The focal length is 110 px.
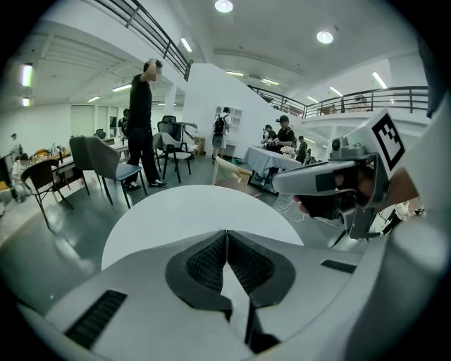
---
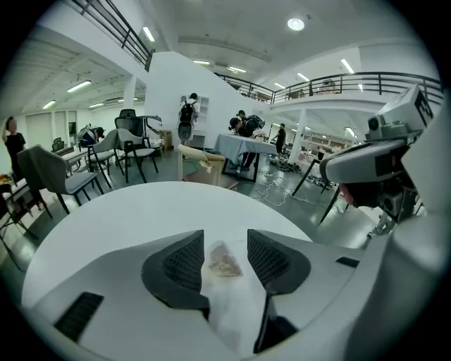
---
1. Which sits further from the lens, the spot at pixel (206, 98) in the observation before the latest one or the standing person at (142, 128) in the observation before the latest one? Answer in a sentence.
Of the standing person at (142, 128) in the observation before the latest one and the spot at pixel (206, 98) in the observation before the latest one, the one sitting further away is the spot at pixel (206, 98) in the observation before the latest one.
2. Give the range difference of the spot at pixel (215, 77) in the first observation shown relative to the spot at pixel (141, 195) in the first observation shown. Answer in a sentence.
Along the optical axis, the spot at pixel (215, 77) in the first observation shown is offset behind the spot at pixel (141, 195) in the first observation shown by 2.00 m.
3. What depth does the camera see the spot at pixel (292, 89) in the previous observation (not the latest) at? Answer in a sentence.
The spot at pixel (292, 89) in the previous observation (not the latest) has a depth from the camera of 5.81 m.
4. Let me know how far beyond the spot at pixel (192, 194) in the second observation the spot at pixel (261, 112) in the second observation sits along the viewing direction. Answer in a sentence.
The extra depth of the spot at pixel (261, 112) in the second observation over the spot at pixel (192, 194) in the second observation is 5.31 m.
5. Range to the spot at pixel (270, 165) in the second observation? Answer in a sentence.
The estimated depth of the spot at pixel (270, 165) in the second observation from the camera is 3.58 m.
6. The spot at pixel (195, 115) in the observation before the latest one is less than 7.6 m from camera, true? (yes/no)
Yes
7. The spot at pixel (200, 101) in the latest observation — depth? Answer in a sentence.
The scene depth at the spot at pixel (200, 101) in the latest observation is 3.26 m.
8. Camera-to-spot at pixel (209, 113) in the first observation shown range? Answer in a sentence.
The camera sees the spot at pixel (209, 113) in the first observation shown at a depth of 3.77 m.
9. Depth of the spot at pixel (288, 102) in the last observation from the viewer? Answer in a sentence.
The z-distance from the camera to the spot at pixel (288, 102) in the last observation is 4.02 m.
